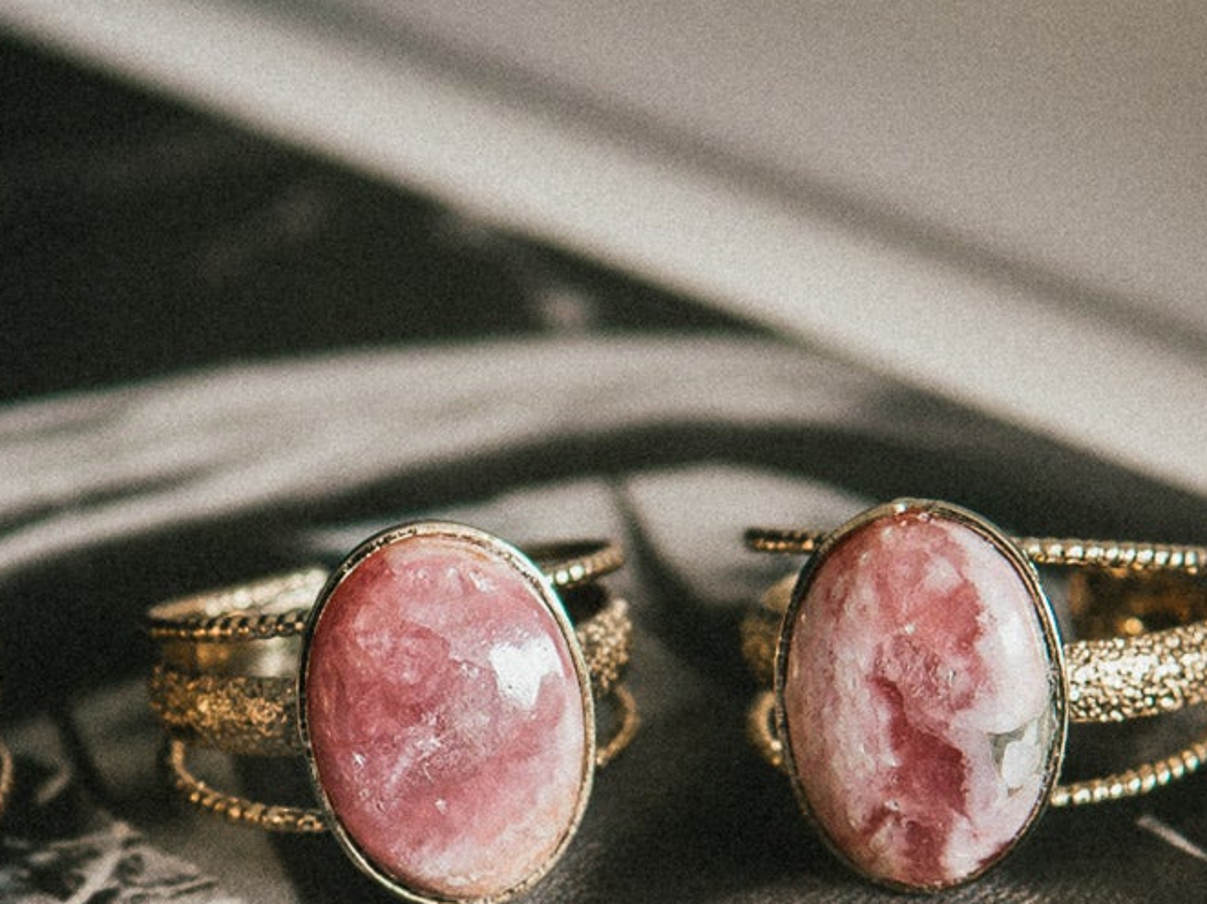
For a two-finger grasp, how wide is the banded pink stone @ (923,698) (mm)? approx. 12 millimetres
